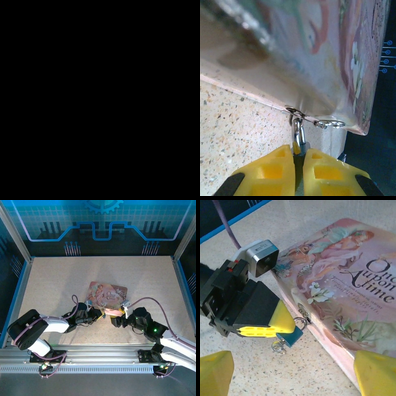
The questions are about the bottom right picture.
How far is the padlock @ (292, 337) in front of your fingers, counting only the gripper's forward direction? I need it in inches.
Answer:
Approx. 3.4 in.
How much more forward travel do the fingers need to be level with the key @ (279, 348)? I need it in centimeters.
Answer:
Around 13.0 cm to go.
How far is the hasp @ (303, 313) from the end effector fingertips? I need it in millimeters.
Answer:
124 mm in a straight line.
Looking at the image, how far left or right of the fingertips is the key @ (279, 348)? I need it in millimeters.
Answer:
21 mm to the left, more or less.
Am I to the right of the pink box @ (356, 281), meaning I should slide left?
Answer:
no
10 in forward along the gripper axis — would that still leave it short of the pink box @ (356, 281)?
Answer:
no
